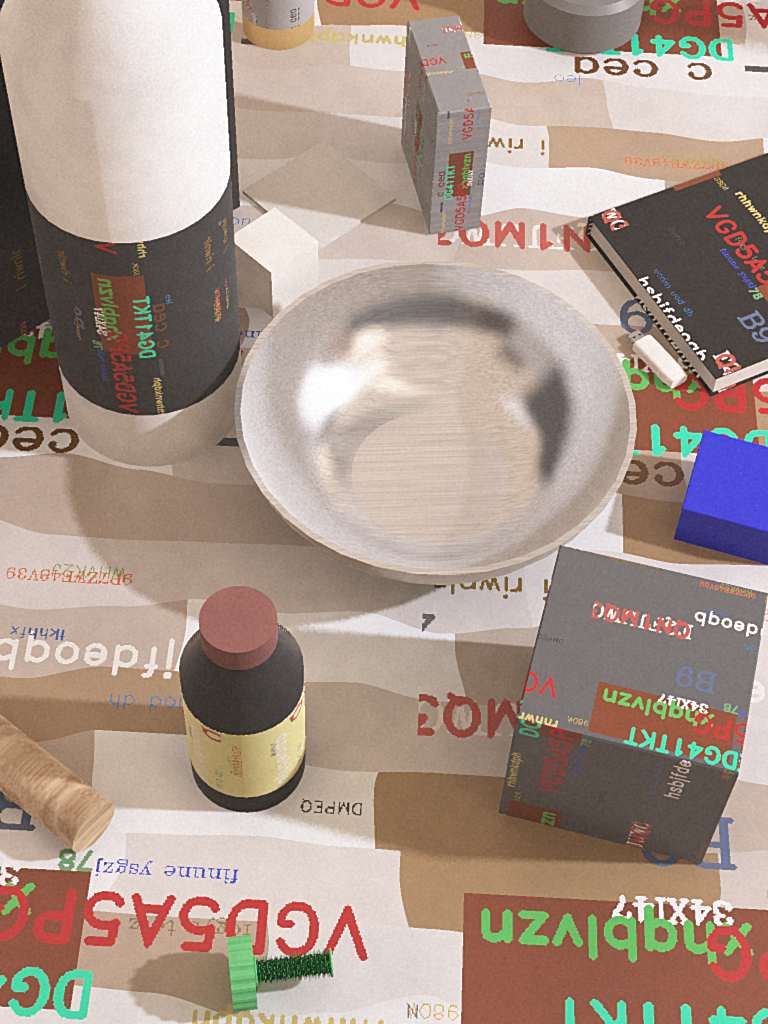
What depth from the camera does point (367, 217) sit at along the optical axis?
37.71 inches

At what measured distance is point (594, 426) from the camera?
2.757 feet

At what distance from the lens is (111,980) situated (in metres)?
0.709

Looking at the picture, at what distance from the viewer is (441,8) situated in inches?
41.83

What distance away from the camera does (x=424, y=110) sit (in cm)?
91.4

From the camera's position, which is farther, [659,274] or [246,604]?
[659,274]

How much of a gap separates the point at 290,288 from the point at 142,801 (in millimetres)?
290

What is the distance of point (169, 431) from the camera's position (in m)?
0.838

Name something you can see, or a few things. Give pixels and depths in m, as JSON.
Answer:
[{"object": "bolt", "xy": [268, 970], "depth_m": 0.694}, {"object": "box", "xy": [634, 704], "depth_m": 0.693}]

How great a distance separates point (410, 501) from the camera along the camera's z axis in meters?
0.845

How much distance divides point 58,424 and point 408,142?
25.7cm

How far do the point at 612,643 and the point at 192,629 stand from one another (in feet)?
0.668

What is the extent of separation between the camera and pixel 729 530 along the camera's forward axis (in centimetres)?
82.3

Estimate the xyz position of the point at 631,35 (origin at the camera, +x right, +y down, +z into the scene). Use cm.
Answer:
(14.6, -28.2, 104.3)

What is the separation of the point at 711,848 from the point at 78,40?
1.370 feet

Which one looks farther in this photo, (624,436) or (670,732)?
(624,436)

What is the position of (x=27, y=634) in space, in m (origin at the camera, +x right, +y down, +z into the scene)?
(-0.162, 0.056, 0.801)

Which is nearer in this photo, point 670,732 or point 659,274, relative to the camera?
point 670,732
